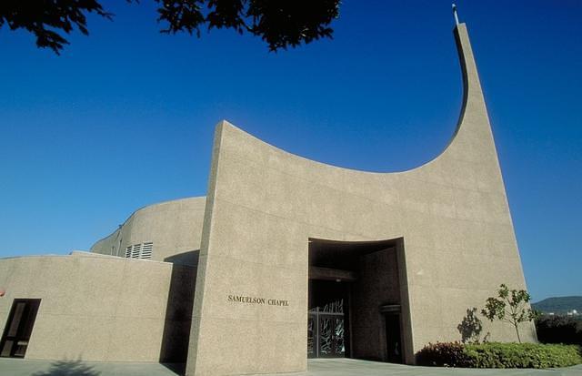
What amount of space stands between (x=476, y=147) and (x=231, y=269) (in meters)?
17.9

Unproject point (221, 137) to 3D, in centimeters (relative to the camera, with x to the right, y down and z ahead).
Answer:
(-259, -189, 1311)

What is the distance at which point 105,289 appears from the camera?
14.3 m

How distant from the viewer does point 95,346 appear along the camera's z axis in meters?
13.5

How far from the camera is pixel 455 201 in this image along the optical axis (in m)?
19.5

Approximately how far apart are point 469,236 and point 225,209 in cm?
1378

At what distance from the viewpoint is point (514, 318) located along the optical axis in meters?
17.2

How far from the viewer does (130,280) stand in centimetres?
1465

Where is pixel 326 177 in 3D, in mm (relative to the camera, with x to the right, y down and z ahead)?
(1582, -493, 15938)

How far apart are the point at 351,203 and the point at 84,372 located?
11681mm

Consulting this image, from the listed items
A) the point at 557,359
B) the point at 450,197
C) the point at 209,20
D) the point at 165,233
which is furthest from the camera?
the point at 165,233

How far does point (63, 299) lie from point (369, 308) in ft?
47.0

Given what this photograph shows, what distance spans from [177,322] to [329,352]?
8.90 m

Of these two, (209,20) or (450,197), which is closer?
(209,20)

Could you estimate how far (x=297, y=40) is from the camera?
6.81 m

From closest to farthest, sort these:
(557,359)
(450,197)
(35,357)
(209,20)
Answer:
(209,20) → (35,357) → (557,359) → (450,197)

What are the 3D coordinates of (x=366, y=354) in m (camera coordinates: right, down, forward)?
(3.98, 8.84, 18.73)

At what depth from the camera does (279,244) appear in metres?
13.6

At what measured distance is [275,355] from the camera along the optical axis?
12.4m

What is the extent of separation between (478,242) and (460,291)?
3304mm

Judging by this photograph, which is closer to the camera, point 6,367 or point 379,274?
point 6,367

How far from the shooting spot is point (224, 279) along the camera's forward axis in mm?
11852

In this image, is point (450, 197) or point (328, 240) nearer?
point (328, 240)
